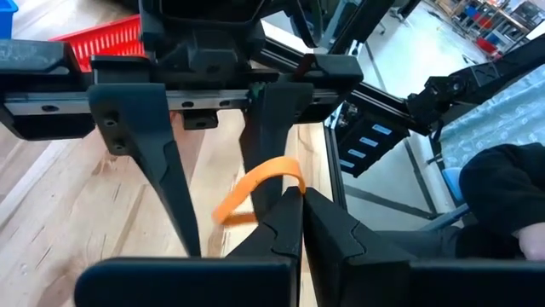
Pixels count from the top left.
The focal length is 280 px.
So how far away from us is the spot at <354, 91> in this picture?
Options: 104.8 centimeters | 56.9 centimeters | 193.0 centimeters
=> 56.9 centimeters
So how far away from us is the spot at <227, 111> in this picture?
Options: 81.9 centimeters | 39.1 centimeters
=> 39.1 centimeters
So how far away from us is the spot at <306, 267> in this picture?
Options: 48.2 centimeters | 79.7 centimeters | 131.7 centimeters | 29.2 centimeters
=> 29.2 centimeters
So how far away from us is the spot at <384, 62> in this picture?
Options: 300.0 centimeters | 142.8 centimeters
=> 300.0 centimeters
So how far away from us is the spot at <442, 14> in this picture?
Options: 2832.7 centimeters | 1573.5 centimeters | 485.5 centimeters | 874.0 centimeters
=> 485.5 centimeters
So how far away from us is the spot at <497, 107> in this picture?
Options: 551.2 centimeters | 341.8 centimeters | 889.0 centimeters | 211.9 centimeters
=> 211.9 centimeters
